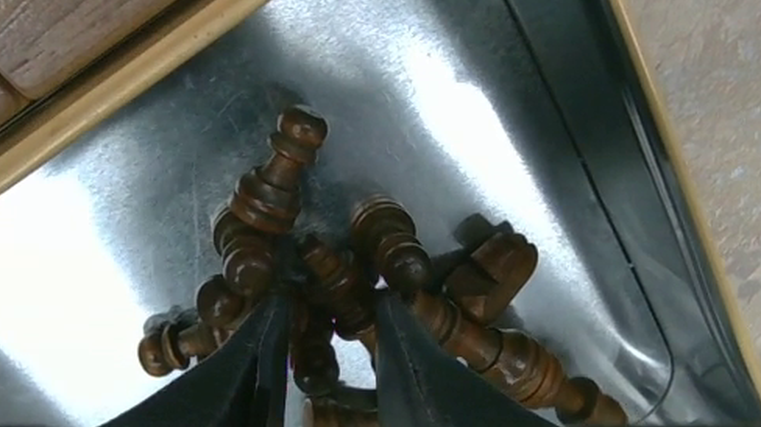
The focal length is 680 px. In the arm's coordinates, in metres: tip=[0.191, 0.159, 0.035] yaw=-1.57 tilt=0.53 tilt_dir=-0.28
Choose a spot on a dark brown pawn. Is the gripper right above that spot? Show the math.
Dark brown pawn: at (269, 203)
Where the gripper would land: (324, 290)
Gap right in the picture ≈ -0.012 m
Gap up in the picture ≈ 0.022 m
Picture right, in the arm's axes = (cos(yaw), sin(yaw)) = (cos(-1.57), sin(-1.57)) = (0.001, -1.000)
Picture up, in the arm's axes = (-sin(yaw), cos(yaw)) = (1.000, 0.001)
Move = gap right × picture right + gap up × picture up = -0.012 × (0.001, -1.000) + 0.022 × (1.000, 0.001) = (0.022, 0.012) m
New position = tip + move = (0.191, 0.159) + (0.022, 0.012) = (0.213, 0.171) m
Length of the move = √(0.022² + 0.012²) = 0.025 m
Lined up (within 0.02 m)? 0.025 ≥ 0.02, so no
